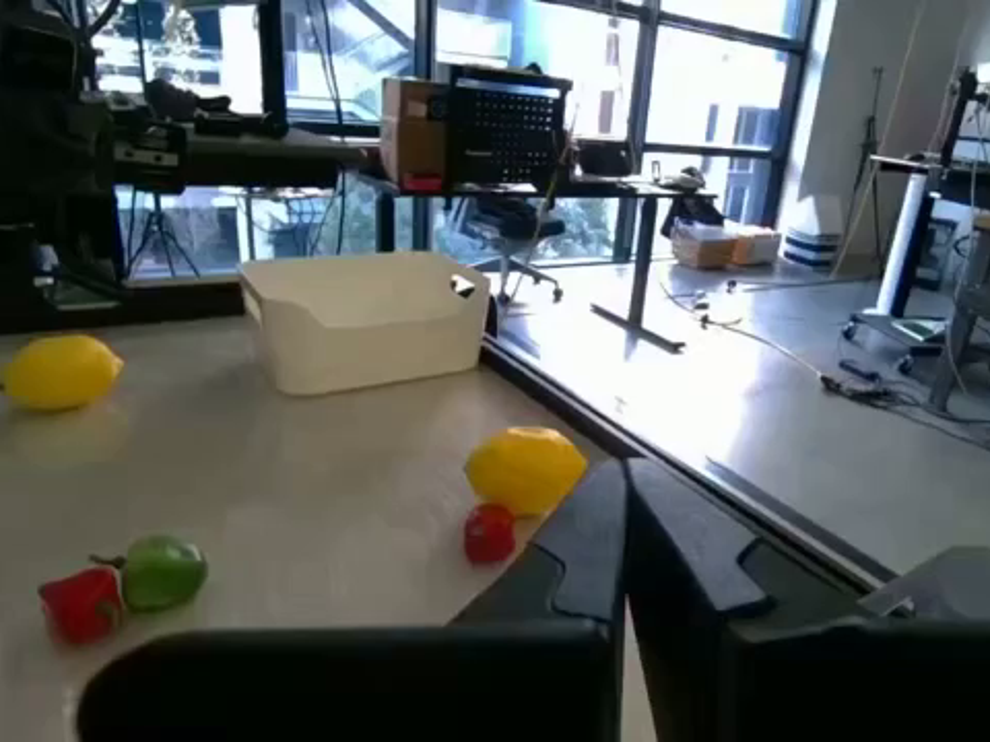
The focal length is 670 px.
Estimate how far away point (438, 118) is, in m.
2.359
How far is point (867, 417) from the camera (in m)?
2.784
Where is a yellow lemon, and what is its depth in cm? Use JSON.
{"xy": [58, 374], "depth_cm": 45.9}
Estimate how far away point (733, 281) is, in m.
4.801
